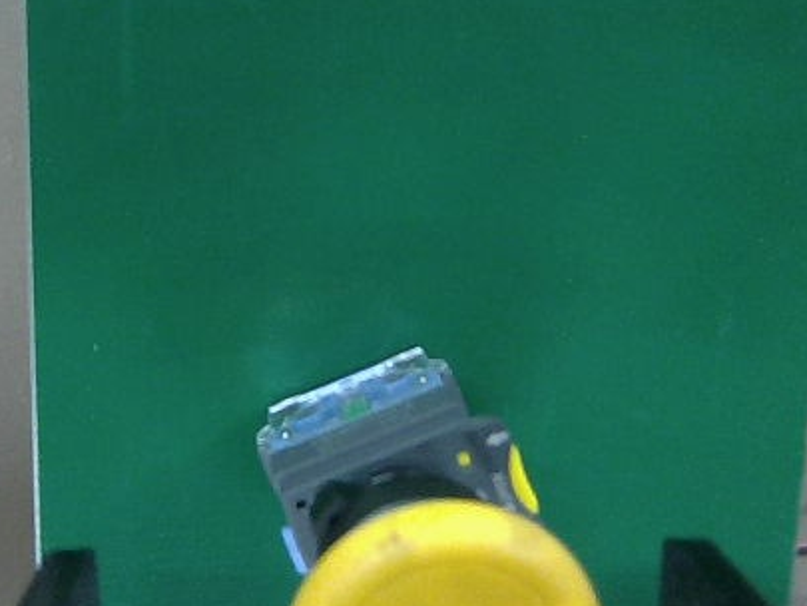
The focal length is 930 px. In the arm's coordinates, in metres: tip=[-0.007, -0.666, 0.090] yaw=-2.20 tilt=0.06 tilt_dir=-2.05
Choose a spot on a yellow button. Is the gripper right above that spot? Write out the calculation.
Yellow button: at (441, 605)
Going straight down, the gripper lands at: (373, 565)
Error right in the picture ≈ 0.006 m
Error up in the picture ≈ 0.005 m (measured in the arm's xy plane; from this camera angle, the point appears below the landing spot)
Picture right, in the arm's axes = (cos(yaw), sin(yaw)) = (cos(-2.20), sin(-2.20)) = (-0.589, -0.808)
Picture up, in the arm's axes = (-sin(yaw), cos(yaw)) = (0.808, -0.589)
Move = error right · picture right + error up · picture up = 0.006 · (-0.589, -0.808) + 0.005 · (0.808, -0.589) = (0.001, -0.008) m
New position = tip + move = (-0.007, -0.666) + (0.001, -0.008) = (-0.006, -0.674) m
Length of the move = √(0.001² + (-0.008)²) = 0.008 m
Lined up (within 0.02 m)? 0.008 < 0.02, so yes
